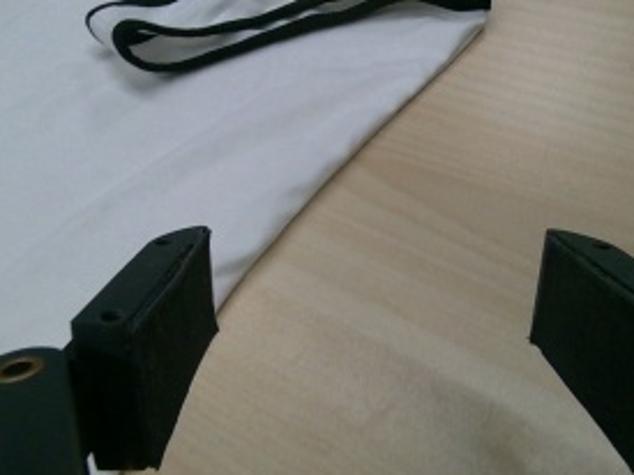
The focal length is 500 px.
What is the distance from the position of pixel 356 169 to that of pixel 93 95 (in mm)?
132

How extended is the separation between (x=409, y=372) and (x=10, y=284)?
0.137 m

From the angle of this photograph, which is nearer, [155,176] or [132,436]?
[132,436]

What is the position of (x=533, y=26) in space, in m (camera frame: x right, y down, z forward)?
(0.099, -0.097, 0.224)

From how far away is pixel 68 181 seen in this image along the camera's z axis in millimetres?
201

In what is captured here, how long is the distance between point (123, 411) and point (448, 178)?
0.141 metres

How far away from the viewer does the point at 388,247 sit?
16.6 cm

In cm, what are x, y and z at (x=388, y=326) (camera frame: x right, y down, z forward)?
(2.1, 2.7, 15.1)

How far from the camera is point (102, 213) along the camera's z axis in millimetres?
188

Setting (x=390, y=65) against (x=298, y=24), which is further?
(x=298, y=24)

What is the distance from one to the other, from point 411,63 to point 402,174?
62 mm

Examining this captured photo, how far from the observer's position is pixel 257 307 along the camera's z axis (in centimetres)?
16.0

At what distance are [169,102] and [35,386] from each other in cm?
18.2

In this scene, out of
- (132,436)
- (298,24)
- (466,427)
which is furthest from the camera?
(298,24)

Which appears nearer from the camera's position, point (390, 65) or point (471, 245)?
point (471, 245)

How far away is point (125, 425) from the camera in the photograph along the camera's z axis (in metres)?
0.069

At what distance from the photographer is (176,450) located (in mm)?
138

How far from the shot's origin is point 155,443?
0.072 metres

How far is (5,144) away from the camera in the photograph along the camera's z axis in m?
0.218

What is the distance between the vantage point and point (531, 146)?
7.24 inches

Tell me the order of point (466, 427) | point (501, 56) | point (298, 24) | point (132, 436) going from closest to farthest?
point (132, 436)
point (466, 427)
point (501, 56)
point (298, 24)

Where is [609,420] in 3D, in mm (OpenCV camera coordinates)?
(45, 28, 76)

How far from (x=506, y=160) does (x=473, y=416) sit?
94 mm
